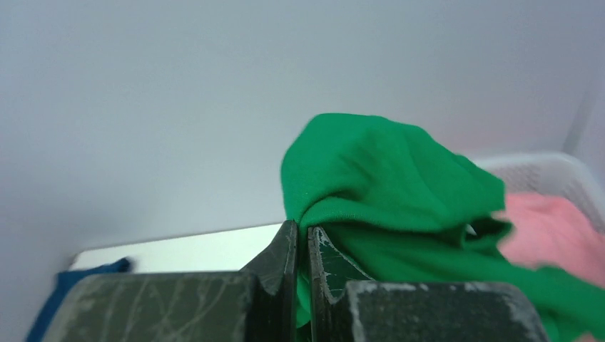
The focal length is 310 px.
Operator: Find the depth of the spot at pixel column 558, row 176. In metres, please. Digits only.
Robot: 0.472
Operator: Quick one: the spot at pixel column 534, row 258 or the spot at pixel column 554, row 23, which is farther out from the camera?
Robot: spot at pixel column 534, row 258
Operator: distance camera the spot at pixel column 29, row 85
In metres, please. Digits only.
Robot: 0.434
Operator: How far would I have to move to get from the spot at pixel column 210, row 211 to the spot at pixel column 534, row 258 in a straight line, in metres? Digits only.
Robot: 0.581
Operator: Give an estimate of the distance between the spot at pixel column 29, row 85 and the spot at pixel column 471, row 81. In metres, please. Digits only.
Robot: 0.605
